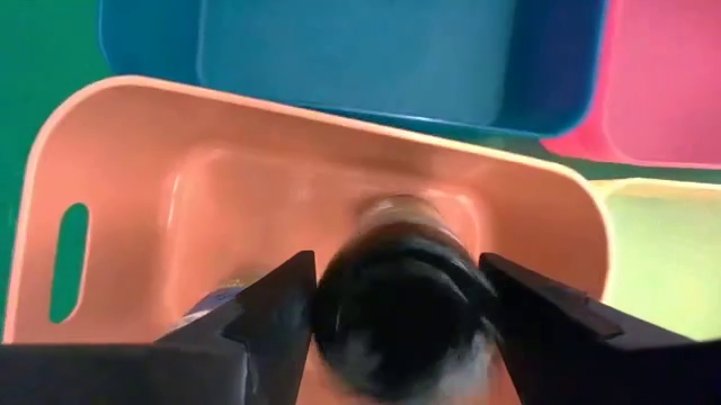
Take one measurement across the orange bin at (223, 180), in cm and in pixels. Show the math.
Real span ~ 19.9 cm
Opposite edges: (21, 209), (602, 209)
Span in the image = 602 - 21 = 581 px
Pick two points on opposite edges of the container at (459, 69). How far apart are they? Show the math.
Real span ~ 18.4 cm
Opposite edges: (114, 69), (594, 69)
Span in the image = 594 - 114 = 480 px
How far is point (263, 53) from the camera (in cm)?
19.6
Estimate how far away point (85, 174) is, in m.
0.13
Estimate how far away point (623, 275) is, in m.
0.22
